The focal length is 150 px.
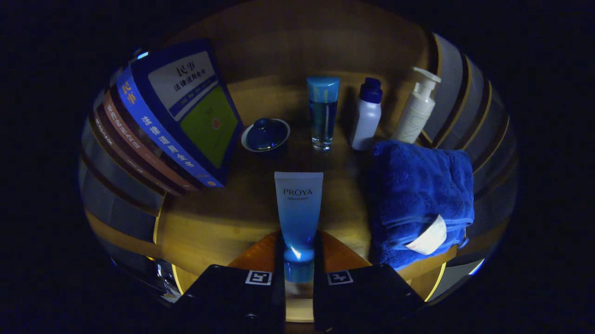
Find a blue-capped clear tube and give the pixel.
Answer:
[323, 113]

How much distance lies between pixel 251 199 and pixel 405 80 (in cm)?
38.0

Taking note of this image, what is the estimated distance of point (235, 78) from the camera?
0.694 ft

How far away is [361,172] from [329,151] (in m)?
0.073

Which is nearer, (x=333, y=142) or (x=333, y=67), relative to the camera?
(x=333, y=67)

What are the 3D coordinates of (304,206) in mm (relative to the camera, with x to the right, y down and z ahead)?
(2, 28, 107)

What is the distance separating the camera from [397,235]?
0.357ft

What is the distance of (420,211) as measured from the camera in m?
0.113

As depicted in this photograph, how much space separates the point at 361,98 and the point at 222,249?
12.58 inches

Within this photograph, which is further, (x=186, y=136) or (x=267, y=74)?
(x=267, y=74)

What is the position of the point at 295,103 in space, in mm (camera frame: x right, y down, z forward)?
(-12, -160, 277)

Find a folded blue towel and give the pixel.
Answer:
(420,199)

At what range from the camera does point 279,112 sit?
0.300m

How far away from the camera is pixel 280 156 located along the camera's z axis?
0.264 meters

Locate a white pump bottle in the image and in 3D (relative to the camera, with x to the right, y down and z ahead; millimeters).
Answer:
(418, 109), at (176, -110, 158)

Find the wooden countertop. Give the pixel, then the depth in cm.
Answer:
[218,222], 20.2 cm

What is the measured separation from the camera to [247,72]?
202 mm

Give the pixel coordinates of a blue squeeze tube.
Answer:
(298, 208)

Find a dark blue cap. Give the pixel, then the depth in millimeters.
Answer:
(371, 92), 157 millimeters

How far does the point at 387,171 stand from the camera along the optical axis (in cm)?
14.5

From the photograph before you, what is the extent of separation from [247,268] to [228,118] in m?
0.287

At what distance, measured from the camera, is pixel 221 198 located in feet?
0.744
